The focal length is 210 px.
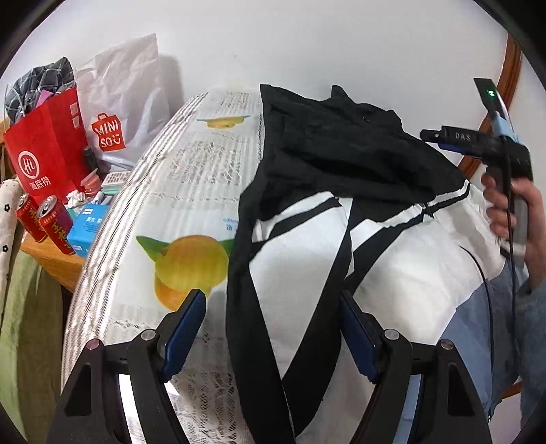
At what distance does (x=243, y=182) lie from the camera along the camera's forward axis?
20.0 cm

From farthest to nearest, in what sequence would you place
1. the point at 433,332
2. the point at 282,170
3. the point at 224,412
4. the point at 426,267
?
the point at 282,170 > the point at 426,267 > the point at 433,332 > the point at 224,412

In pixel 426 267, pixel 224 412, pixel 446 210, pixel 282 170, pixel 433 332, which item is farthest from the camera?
pixel 446 210

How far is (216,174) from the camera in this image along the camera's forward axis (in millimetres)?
201

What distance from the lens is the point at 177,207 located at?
16.7 cm

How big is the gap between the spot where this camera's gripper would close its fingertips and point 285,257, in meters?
0.02

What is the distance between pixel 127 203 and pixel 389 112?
591 millimetres

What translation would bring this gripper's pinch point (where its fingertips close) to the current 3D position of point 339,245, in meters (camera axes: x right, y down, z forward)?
(0.050, -0.028, 0.013)

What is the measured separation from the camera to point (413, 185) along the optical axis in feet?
0.78

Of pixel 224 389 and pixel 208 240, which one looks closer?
pixel 224 389

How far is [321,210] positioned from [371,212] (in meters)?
0.07

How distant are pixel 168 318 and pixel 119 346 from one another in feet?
0.09

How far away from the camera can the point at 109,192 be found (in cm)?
35.9

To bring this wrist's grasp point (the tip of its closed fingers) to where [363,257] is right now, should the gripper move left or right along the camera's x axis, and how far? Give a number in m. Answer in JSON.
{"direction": "right", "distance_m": 0.075}

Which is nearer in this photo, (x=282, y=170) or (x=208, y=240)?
(x=208, y=240)

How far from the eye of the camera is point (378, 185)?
22.0 centimetres

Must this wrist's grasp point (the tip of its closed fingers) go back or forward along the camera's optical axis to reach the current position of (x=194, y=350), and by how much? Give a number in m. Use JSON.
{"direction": "back", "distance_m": 0.026}

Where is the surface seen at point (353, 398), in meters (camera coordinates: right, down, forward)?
(0.054, 0.103, 0.096)

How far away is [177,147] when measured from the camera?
222 mm

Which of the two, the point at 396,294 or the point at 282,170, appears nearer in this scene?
the point at 396,294

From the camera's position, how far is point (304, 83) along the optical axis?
1.286 ft

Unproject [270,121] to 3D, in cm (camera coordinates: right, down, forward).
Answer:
(0.2, -16.2, 26.7)

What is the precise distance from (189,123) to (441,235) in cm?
35.7

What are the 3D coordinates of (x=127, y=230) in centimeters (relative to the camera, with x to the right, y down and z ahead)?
(-11.5, -0.4, 14.3)

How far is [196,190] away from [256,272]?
0.341 feet

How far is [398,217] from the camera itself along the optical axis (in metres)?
0.20

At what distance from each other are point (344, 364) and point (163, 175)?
22.6 centimetres
